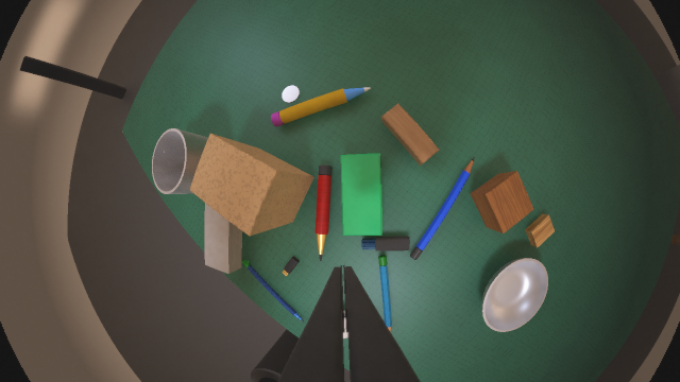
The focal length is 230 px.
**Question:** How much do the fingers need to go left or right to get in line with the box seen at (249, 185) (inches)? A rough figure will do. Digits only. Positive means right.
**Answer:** -3

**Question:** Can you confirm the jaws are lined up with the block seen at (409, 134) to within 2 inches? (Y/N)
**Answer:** N.

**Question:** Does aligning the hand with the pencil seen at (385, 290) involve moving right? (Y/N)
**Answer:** Y.

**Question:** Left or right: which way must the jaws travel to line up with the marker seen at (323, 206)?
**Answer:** left

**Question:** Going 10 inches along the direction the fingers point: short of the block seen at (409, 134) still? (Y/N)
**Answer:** N.

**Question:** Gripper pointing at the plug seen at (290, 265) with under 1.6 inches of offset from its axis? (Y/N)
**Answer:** N.

